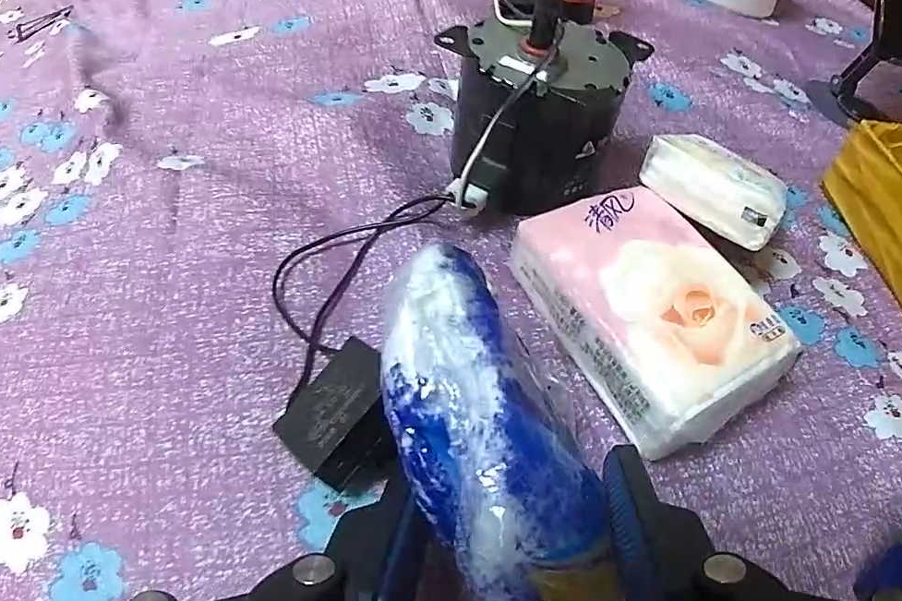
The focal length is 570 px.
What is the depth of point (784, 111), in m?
0.282
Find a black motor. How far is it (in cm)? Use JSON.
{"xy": [532, 126], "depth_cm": 17.1}
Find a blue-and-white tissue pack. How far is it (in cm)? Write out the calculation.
Pixel: (490, 430)
Edges: (404, 472), (548, 392)
Size in pixels = sqrt((548 - 404)**2 + (472 - 392)**2) = 165 px
Actual size ~ 2.9 cm
Depth = focal length * actual size / size in pixels = 570 * 2.9 / 165 = 10.0 cm
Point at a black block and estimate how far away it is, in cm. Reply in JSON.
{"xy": [338, 421], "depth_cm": 12.1}
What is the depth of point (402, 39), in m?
0.265
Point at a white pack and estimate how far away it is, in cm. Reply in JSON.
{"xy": [712, 190], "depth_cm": 17.0}
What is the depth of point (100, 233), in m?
0.164
